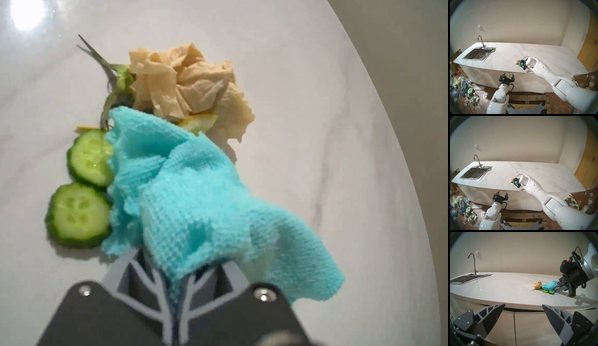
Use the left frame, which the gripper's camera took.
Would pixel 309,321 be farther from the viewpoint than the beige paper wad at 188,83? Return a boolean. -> True
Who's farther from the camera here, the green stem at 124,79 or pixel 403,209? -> Pixel 403,209.
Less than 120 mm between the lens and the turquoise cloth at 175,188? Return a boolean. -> True
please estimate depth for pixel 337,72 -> 42.5 cm.
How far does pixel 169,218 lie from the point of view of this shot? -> 8.5 cm.
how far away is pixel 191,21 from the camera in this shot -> 19.0 cm.
